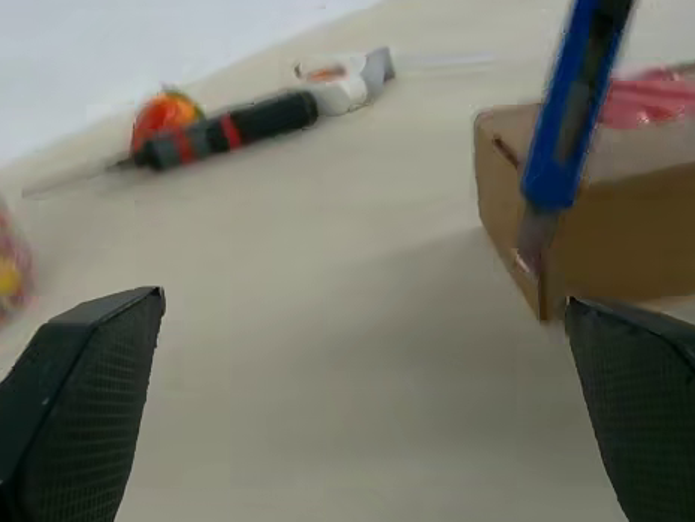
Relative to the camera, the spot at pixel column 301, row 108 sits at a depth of 47.6 cm.
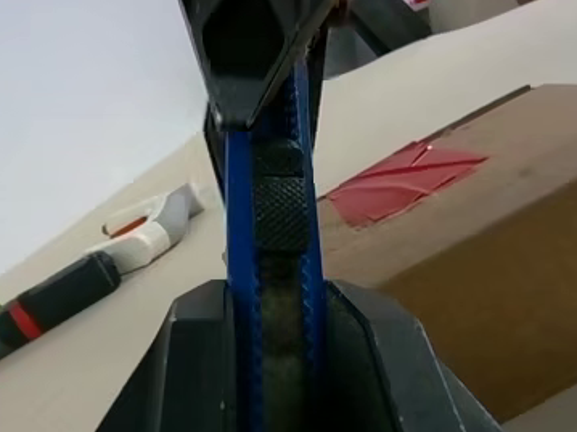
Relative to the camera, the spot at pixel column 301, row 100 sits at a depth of 10.6 cm.
